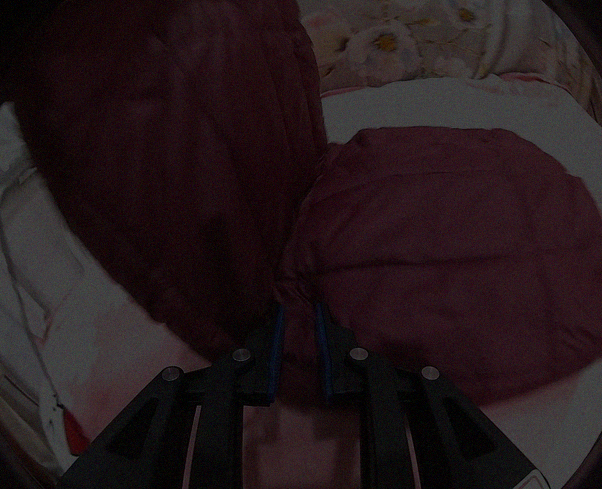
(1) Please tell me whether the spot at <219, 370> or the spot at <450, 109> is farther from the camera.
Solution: The spot at <450, 109>.
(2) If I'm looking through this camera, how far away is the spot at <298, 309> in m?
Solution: 0.123 metres.
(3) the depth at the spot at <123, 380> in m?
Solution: 0.160 metres.
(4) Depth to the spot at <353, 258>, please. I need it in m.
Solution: 0.120 metres.
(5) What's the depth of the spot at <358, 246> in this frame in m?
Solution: 0.121 metres.
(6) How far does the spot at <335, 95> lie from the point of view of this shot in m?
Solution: 0.555 metres.
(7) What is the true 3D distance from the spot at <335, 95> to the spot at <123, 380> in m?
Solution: 0.759 metres.
